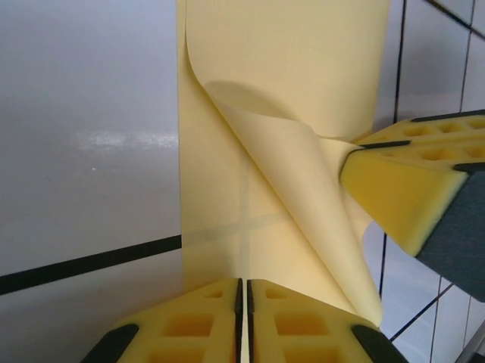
Aligning with the thin lines at (227, 227). Lateral correction? Vertical correction?
=> 6 mm left, then 18 mm up
